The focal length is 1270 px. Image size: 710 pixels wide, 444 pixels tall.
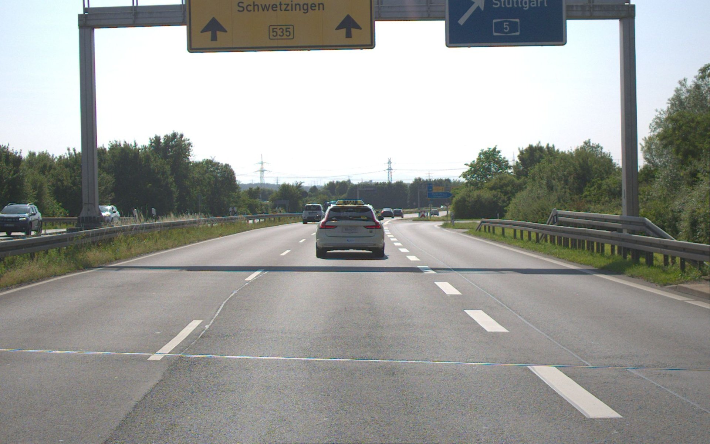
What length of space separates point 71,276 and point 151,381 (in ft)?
47.7

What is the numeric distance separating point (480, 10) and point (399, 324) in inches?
821

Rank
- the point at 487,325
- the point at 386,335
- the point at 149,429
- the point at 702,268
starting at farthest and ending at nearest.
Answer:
the point at 702,268, the point at 487,325, the point at 386,335, the point at 149,429

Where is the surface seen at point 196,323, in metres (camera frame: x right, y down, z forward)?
(-1.94, 1.30, 15.74)

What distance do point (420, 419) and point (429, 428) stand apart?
0.36 meters

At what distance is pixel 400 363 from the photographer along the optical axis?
12.0 metres

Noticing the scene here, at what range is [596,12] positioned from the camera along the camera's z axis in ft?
116

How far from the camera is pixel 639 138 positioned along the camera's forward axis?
35567 millimetres

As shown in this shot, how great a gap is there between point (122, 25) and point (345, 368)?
25.6 m

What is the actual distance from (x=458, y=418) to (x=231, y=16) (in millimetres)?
27520

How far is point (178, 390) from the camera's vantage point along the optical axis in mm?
10130

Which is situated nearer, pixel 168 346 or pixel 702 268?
pixel 168 346

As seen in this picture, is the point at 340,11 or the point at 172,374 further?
the point at 340,11

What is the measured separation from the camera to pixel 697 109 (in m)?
72.2

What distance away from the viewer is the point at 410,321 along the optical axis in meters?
16.2

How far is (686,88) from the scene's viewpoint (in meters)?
74.5

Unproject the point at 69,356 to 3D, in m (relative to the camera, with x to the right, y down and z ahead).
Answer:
(-2.78, 1.35, 12.43)

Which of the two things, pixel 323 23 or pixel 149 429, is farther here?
pixel 323 23

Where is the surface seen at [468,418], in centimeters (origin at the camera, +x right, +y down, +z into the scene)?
(81, 139, 883)

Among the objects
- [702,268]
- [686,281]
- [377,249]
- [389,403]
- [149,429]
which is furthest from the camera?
[377,249]

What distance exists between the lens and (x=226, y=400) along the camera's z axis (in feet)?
31.7

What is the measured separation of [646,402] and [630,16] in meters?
27.2

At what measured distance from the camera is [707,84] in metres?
70.6
